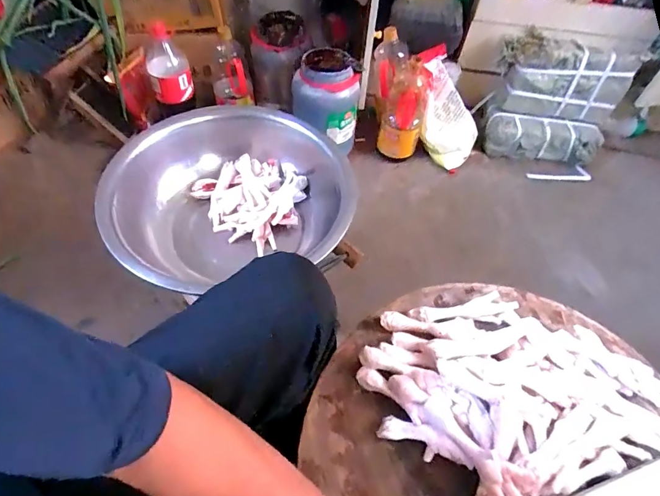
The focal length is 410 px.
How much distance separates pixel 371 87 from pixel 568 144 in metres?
0.581

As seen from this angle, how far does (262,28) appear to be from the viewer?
1.083 meters

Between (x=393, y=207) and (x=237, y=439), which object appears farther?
(x=393, y=207)

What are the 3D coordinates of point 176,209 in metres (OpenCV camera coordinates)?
(-0.261, -0.066, 0.685)

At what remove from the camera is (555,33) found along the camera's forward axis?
3.588 ft

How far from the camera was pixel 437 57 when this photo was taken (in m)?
1.086

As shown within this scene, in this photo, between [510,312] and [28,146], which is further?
[28,146]

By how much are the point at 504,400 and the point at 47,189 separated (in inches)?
48.60

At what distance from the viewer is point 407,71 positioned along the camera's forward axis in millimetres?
998

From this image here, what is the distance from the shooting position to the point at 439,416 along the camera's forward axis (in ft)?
1.489

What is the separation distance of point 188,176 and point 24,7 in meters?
0.676

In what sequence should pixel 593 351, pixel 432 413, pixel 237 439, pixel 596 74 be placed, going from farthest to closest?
pixel 596 74, pixel 593 351, pixel 432 413, pixel 237 439

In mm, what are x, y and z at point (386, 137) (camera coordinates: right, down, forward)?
(151, -296, 1091)

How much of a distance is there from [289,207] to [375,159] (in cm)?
56.8

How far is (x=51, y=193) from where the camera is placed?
44.41 inches

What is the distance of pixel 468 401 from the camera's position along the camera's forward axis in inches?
18.17

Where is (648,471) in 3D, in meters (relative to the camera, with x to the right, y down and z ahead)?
(0.319, 0.223, 0.424)

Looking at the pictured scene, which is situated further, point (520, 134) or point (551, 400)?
point (520, 134)

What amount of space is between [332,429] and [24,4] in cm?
114.1

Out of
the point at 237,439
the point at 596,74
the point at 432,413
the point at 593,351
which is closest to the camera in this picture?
the point at 237,439

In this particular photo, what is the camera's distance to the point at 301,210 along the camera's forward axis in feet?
2.336

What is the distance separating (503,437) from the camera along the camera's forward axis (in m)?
0.434

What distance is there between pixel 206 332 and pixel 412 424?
0.807ft
